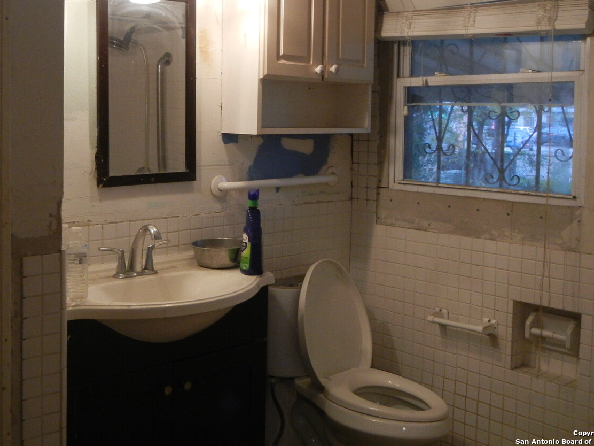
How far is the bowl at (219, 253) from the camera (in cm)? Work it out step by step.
Edge pixels: (192, 246), (241, 246)
Actual size ≈ 16.2 cm
Size in pixels = 241 − 192 = 49 px
Focal length ≈ 750 px
Distance = focal length × actual size ÷ size in pixels = 750 × 16.2 ÷ 49 = 248.0 cm
